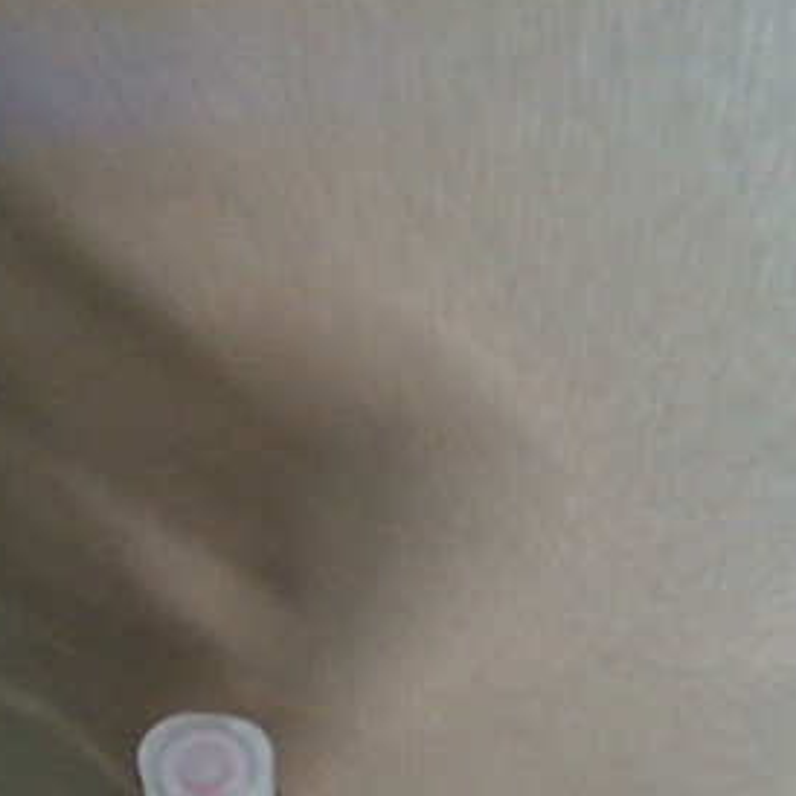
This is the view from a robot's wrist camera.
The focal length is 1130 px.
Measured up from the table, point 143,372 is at 0.0 centimetres.
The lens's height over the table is 8.0 centimetres.
